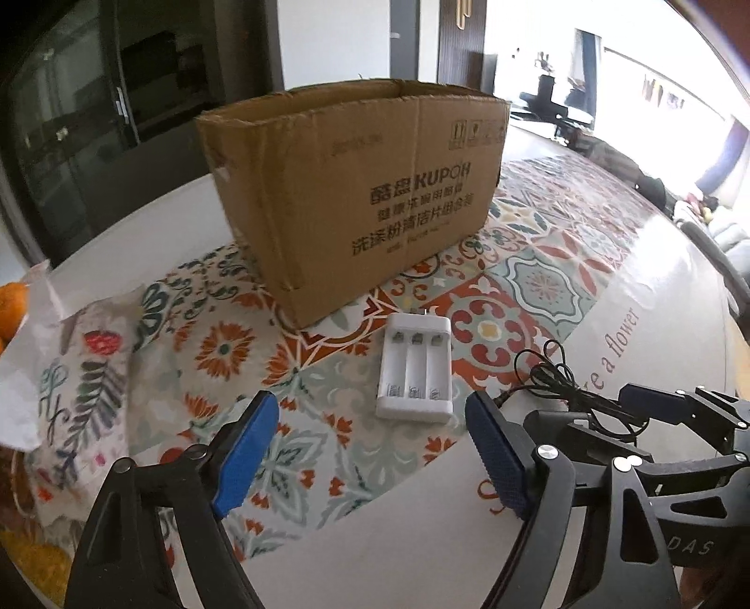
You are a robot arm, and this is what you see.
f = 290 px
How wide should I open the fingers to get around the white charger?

47 mm

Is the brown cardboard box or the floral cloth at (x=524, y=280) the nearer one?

the brown cardboard box

